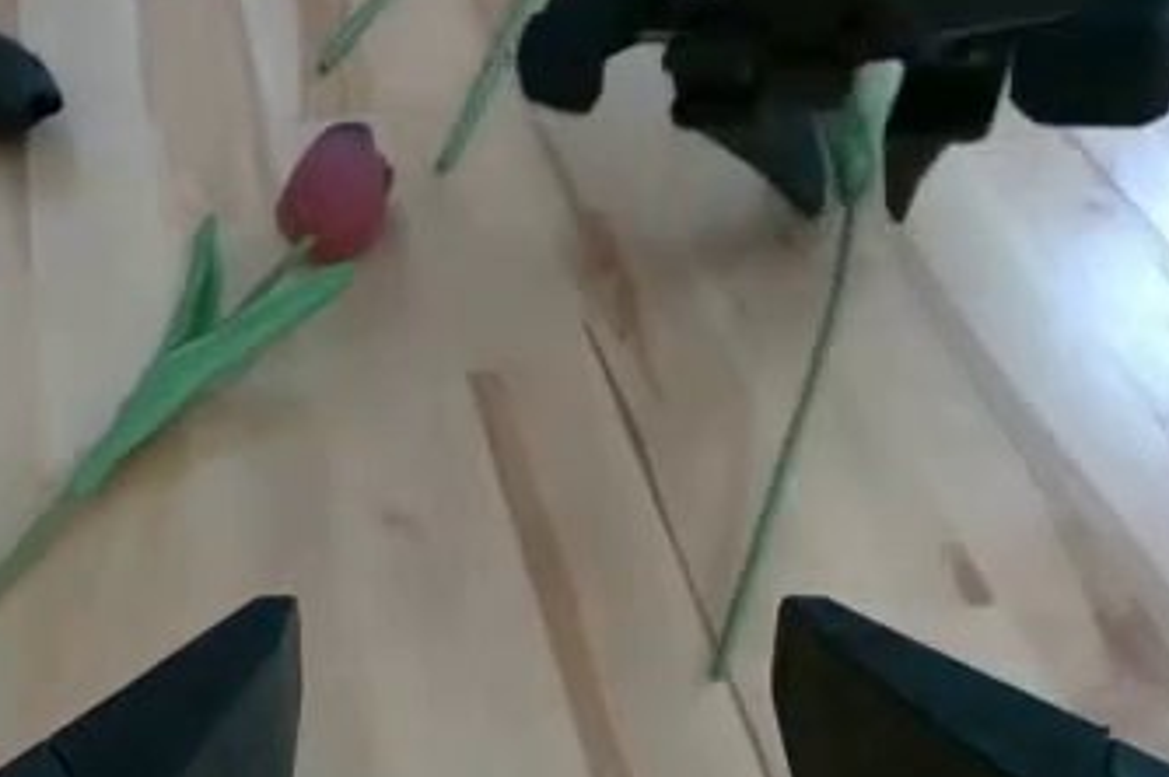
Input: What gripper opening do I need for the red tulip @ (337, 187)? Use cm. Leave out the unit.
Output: 3.2
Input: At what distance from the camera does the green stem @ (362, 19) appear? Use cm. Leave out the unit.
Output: 46.7
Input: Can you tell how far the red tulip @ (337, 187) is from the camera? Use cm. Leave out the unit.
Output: 37.3
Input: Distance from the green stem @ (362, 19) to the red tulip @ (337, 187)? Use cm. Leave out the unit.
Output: 13.1
